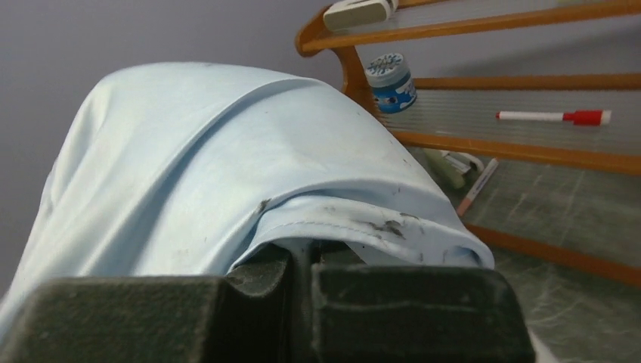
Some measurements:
Q1. how long is the blue-lidded jar at (388, 75) actually, not in the image
In cm, please. Number only.
A1. 8.7

Q2. Give the depth of the red-capped marker at (590, 117) relative to the camera. In cm, please. Number only.
A2. 35.0

Q3. Report the point-to-point distance between the red-capped marker at (590, 117) and the blue-lidded jar at (388, 75). In cm, please. Number only.
A3. 24.7

